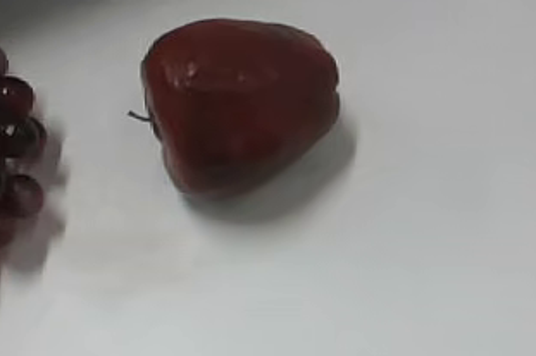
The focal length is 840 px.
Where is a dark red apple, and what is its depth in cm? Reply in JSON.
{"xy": [243, 100], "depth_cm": 32.3}
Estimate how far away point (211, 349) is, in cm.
35.0
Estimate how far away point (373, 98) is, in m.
0.39
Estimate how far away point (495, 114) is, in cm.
39.1
